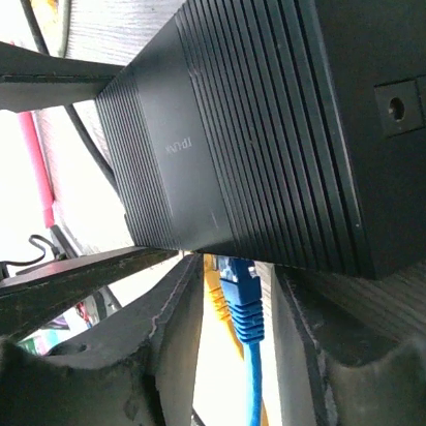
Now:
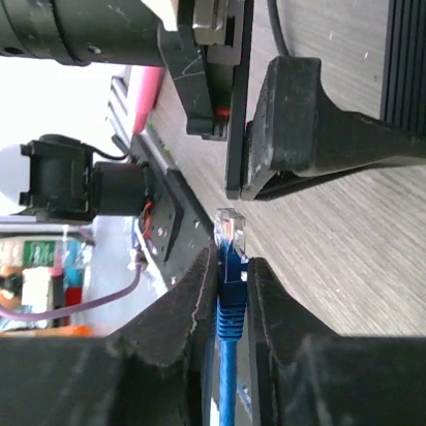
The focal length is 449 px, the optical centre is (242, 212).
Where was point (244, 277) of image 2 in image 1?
moved
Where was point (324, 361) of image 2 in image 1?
on the gripper
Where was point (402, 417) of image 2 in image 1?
on the gripper
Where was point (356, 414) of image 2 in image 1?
on the gripper
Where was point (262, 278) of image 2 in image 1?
on the gripper
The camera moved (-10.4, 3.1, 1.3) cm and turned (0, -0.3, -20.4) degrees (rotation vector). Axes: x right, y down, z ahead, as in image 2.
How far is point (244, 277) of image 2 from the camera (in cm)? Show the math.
Same point in image 1: it moved, so can't triangulate
Estimated depth ≈ 13.8 cm
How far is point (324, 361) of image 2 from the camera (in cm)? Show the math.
Same point in image 1: it moves with the camera, so can't triangulate
Estimated depth ≈ 3.5 cm
